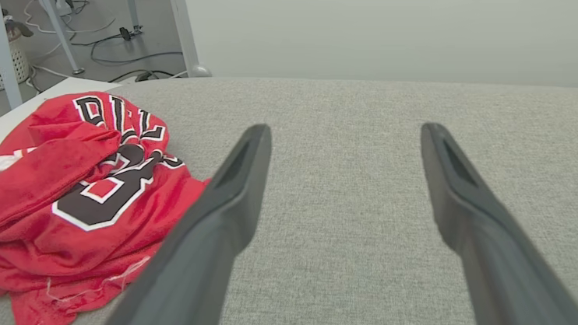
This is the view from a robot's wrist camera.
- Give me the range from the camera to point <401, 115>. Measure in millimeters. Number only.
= 379
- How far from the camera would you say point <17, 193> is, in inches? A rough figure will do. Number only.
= 10
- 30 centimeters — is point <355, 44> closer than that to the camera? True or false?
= false
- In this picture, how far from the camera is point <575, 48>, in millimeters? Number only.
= 565
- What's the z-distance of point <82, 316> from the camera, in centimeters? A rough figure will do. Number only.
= 25
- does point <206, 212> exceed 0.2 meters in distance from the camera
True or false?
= false
